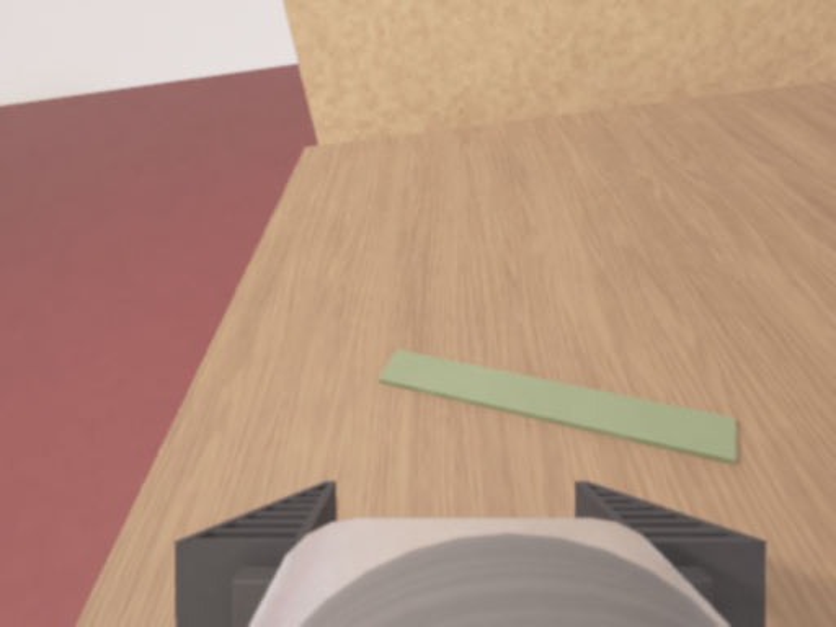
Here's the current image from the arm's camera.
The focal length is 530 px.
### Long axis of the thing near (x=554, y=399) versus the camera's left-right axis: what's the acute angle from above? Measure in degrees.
Around 24 degrees.

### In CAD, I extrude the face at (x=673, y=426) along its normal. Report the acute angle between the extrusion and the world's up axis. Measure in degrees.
Around 0 degrees.

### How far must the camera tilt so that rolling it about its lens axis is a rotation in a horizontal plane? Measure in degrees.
Around 52 degrees.

